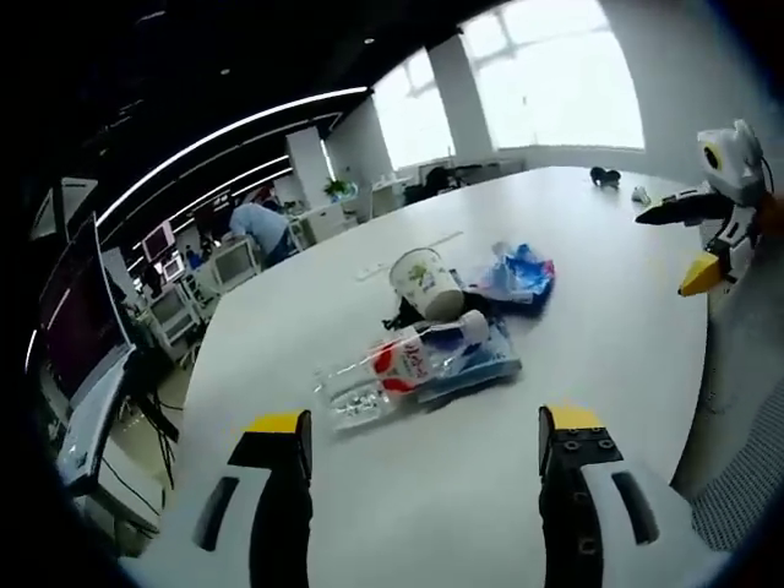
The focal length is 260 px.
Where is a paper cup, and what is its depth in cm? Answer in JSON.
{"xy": [420, 278], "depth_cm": 29.8}
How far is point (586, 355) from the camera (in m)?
0.22
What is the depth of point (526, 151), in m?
2.21
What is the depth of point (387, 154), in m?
4.16
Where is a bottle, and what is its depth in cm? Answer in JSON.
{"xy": [360, 392], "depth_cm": 25.9}
